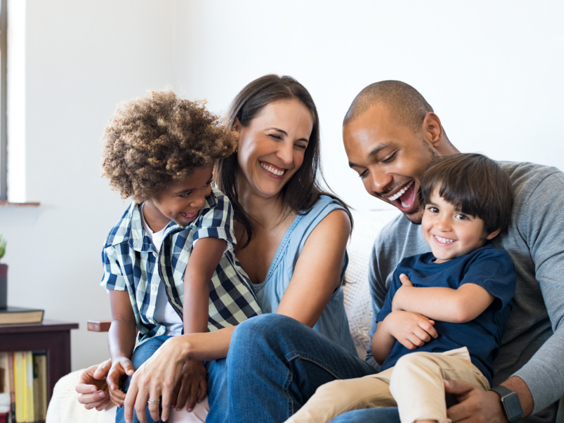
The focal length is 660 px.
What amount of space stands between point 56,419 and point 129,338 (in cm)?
55

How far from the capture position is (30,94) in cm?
317

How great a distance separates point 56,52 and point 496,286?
2.74m

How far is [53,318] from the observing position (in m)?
3.17

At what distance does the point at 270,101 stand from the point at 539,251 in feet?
2.31

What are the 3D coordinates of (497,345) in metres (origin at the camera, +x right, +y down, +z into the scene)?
(0.37, 0.23, 1.13)

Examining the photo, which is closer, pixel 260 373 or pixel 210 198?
pixel 260 373

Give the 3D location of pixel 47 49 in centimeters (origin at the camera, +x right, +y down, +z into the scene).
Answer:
(-114, -79, 322)

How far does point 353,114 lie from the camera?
4.94ft

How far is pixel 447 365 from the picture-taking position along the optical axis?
984 mm

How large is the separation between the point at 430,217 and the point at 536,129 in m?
0.61

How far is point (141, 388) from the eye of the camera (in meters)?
1.19

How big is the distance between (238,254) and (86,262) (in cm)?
184

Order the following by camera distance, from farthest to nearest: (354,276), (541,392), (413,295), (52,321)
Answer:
1. (52,321)
2. (354,276)
3. (413,295)
4. (541,392)

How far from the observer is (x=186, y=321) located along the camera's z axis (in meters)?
1.34

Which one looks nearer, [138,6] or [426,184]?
[426,184]

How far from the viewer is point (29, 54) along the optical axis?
10.4 feet

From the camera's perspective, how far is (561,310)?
1.09 m

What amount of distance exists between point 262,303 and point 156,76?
2.28m

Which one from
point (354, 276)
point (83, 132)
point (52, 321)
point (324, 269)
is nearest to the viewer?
point (324, 269)

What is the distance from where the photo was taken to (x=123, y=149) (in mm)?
1372

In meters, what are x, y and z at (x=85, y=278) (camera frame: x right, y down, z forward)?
(-0.97, 0.33, 3.26)
